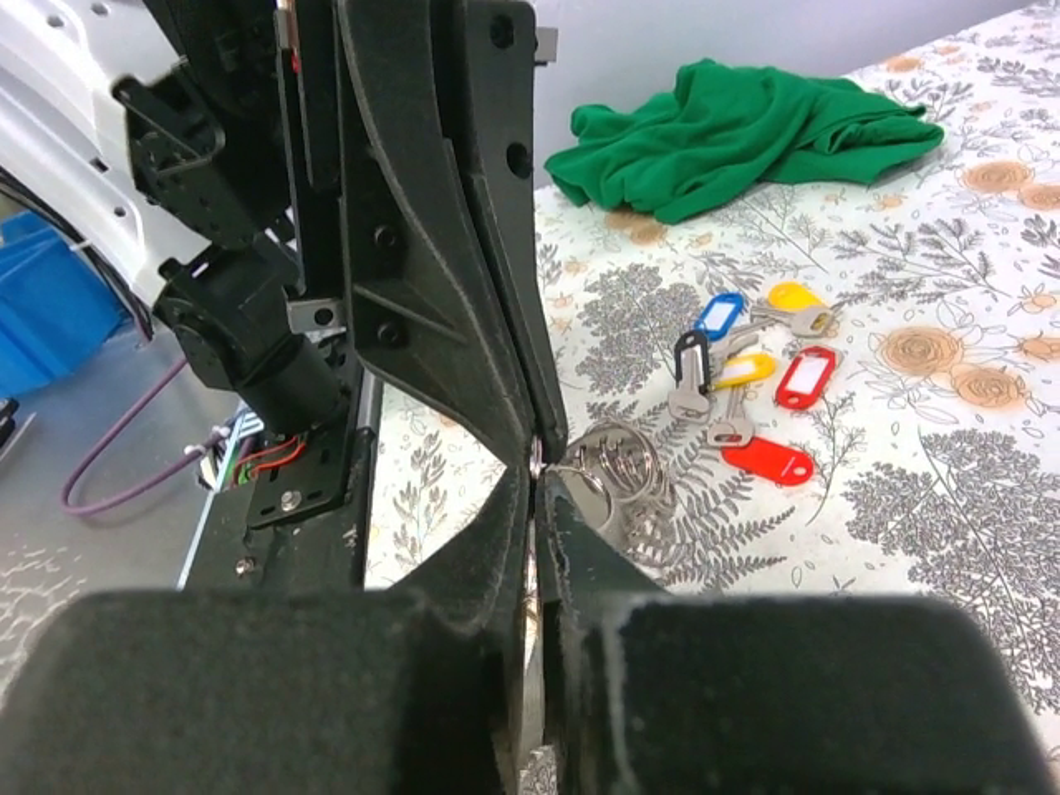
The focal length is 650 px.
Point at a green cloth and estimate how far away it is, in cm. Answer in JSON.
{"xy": [746, 133], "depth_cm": 50.0}
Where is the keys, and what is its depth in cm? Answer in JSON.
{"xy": [754, 373], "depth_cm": 37.9}
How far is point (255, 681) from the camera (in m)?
0.032
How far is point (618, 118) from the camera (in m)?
0.574
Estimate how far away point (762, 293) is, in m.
0.430
